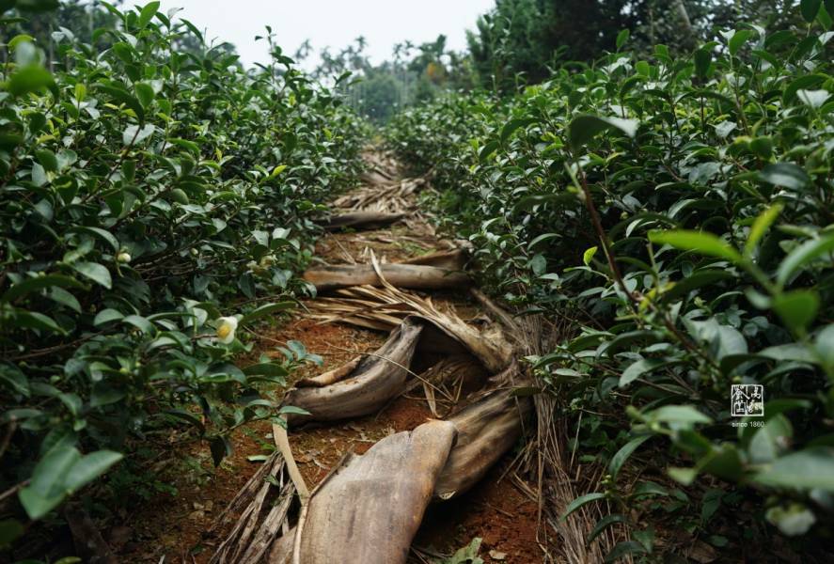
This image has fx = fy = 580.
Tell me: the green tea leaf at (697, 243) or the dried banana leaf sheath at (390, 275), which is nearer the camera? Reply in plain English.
The green tea leaf.
